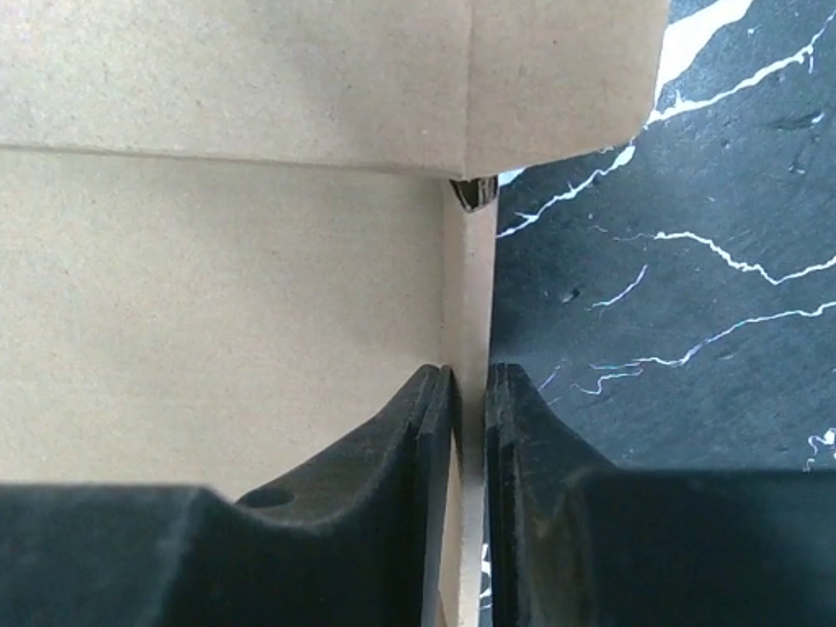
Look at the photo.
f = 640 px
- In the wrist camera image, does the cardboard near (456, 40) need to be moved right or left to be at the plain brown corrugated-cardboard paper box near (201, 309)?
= left
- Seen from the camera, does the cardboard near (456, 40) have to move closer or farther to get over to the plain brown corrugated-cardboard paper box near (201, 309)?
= farther
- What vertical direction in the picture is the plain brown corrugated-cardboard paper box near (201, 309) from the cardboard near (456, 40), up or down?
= down
